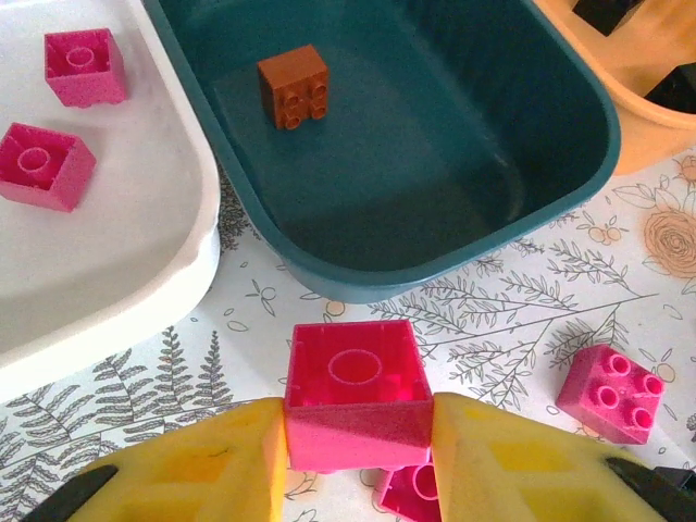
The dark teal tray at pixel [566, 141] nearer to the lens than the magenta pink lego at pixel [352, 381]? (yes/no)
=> no
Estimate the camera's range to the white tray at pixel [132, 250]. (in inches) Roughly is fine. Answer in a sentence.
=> The z-distance from the camera to the white tray at pixel [132, 250] is 8in.
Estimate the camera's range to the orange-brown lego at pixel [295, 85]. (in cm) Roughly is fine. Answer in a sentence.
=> Seen from the camera, the orange-brown lego at pixel [295, 85] lies at a depth of 21cm.
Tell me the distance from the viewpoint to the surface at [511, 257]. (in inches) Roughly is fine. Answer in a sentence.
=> The camera sees the surface at [511, 257] at a depth of 9in.
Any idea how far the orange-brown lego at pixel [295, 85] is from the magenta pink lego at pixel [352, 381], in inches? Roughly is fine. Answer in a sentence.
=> Taking depth into account, the orange-brown lego at pixel [295, 85] and the magenta pink lego at pixel [352, 381] are 7in apart.
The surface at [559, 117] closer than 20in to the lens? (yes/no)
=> yes
